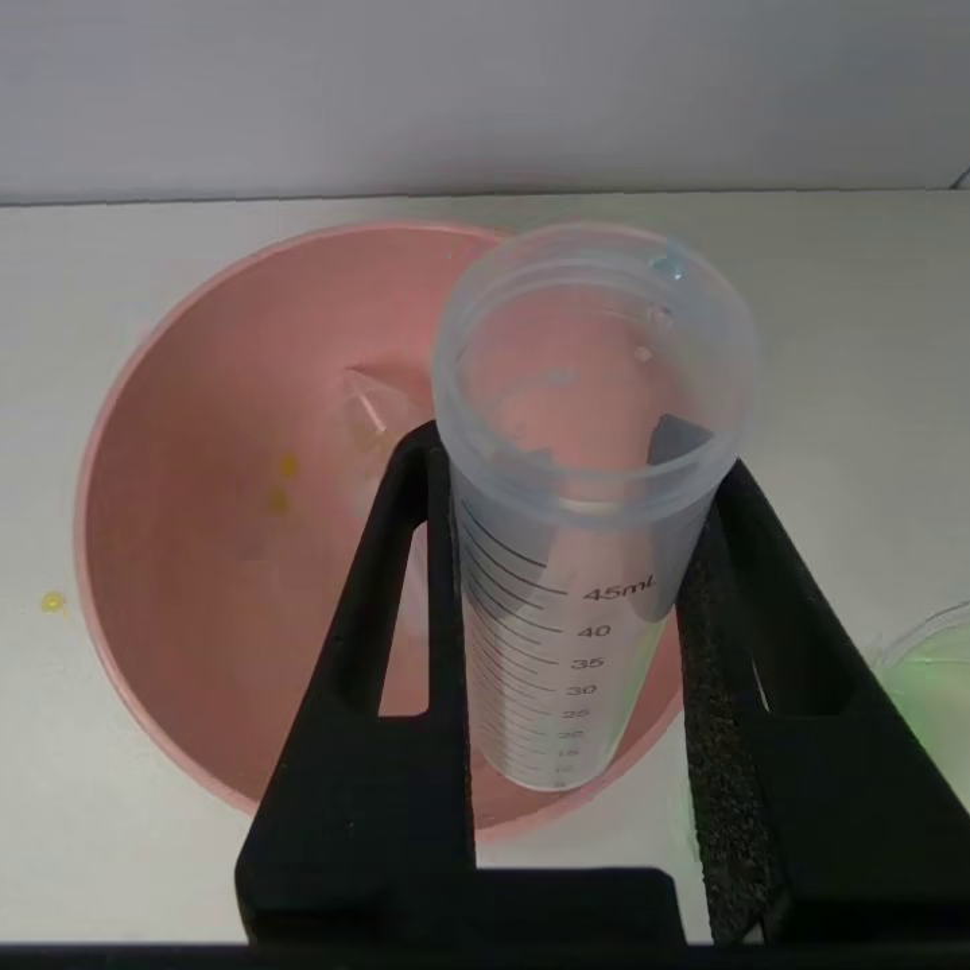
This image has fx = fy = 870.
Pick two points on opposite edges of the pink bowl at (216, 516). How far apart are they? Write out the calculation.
True span ≈ 12.6 cm
Edges: (132, 711), (350, 227)
Apparent span = √((350 - 132)² + (711 - 227)²) = 531 px
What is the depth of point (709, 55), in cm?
26.5
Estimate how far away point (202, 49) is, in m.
0.244
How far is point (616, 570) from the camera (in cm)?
10.3
